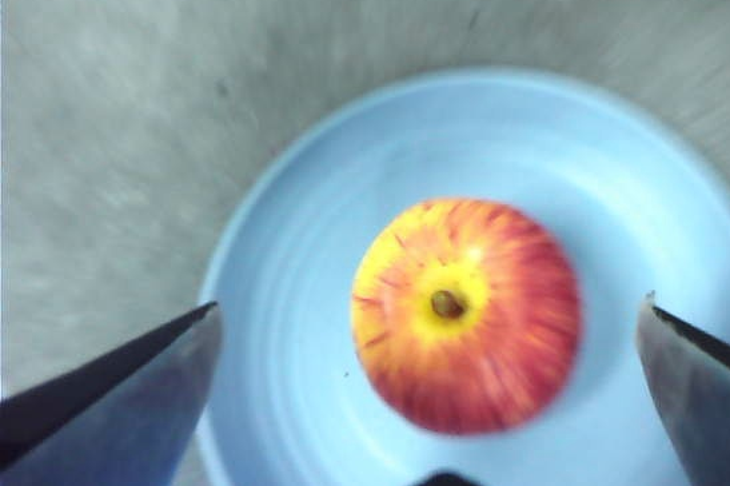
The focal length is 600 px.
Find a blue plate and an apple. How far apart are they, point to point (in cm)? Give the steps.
Blue plate: pixel (303, 445), depth ≈ 22.0 cm
Apple: pixel (467, 317), depth ≈ 17.0 cm
Offset in the image plane ≈ 8.0 cm
Depth offset = 22.0 - 17.0 = 5.0 cm
Total distance = sqrt(offset in the image plane^2 + depth offset^2) = sqrt(8.0^2 + 5.0^2) = 9.4 cm
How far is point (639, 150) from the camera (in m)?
0.237
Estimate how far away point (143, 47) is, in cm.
29.0
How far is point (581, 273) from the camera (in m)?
0.231
